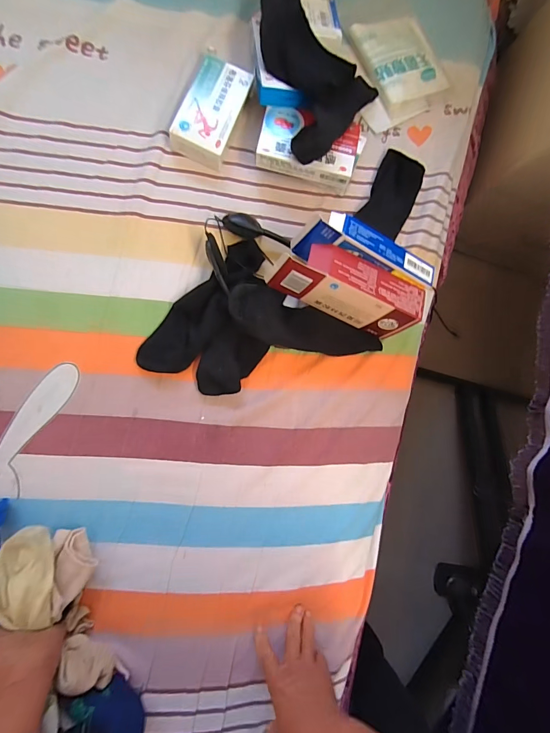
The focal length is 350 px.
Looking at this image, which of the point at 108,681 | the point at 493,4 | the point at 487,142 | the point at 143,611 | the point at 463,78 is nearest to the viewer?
the point at 108,681

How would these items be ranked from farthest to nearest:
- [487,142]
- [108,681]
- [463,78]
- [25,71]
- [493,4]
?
[487,142]
[493,4]
[463,78]
[25,71]
[108,681]

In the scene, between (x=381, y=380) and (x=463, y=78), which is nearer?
(x=381, y=380)

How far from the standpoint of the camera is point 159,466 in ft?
1.45

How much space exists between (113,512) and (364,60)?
0.72 m

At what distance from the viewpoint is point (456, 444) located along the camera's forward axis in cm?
91.3

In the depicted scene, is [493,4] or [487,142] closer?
[493,4]

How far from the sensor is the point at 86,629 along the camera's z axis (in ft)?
1.34

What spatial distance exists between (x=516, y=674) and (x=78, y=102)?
984 mm

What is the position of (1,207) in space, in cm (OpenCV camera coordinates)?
(-34.5, -20.0, 43.8)

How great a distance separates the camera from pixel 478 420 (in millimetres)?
843

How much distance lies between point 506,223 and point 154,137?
762 millimetres

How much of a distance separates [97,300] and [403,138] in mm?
505

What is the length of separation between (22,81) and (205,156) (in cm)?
26.2

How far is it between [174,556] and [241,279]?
0.36 meters

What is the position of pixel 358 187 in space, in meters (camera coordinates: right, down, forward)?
(0.124, -0.264, 0.512)

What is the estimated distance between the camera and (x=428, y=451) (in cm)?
96.0

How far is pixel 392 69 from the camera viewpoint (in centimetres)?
51.4

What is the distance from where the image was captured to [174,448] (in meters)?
0.44

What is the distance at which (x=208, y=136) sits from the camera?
1.492ft

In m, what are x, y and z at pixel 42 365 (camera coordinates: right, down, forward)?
(-0.291, -0.002, 0.434)

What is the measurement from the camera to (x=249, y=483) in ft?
1.47

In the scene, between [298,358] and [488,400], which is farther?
[488,400]
